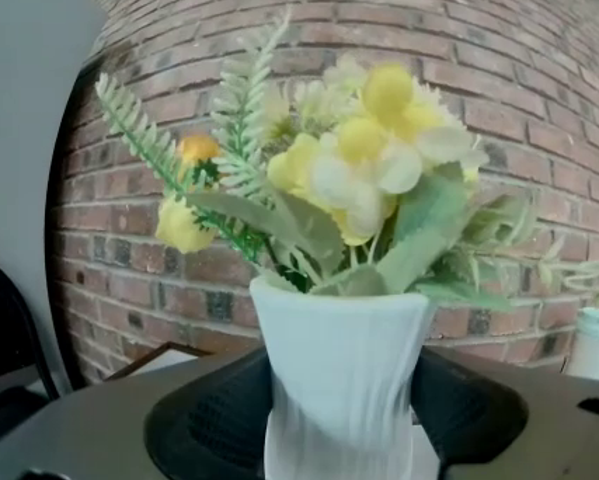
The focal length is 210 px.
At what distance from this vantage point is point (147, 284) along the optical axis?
0.30m

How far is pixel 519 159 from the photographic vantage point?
195mm

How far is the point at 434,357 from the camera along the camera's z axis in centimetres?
6.0

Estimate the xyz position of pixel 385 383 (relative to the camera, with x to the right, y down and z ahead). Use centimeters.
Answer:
(2.6, 4.6, 5.6)

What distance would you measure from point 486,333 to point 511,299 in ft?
0.20

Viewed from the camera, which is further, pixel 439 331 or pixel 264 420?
pixel 439 331

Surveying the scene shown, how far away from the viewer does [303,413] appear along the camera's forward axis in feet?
0.21

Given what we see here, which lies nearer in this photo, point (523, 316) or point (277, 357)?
point (277, 357)

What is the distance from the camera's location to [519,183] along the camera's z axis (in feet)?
0.64

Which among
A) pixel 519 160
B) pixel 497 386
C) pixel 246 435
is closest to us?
pixel 497 386

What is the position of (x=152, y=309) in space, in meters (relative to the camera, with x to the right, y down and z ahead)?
(-0.239, 0.107, 0.304)

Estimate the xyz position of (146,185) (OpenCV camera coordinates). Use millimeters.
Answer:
(-241, -84, 301)

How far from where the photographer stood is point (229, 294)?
276 millimetres

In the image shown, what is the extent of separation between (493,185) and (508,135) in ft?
0.29

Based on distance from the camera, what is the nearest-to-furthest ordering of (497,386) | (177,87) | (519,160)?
(497,386), (519,160), (177,87)

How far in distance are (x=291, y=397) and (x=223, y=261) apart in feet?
0.77

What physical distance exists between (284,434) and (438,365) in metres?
0.07

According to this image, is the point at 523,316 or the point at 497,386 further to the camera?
the point at 523,316

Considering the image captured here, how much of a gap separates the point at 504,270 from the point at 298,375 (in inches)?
12.21

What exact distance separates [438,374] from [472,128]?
1.023ft

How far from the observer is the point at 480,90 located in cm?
20.3

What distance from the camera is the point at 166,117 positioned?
0.29 m

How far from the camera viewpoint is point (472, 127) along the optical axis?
209 mm
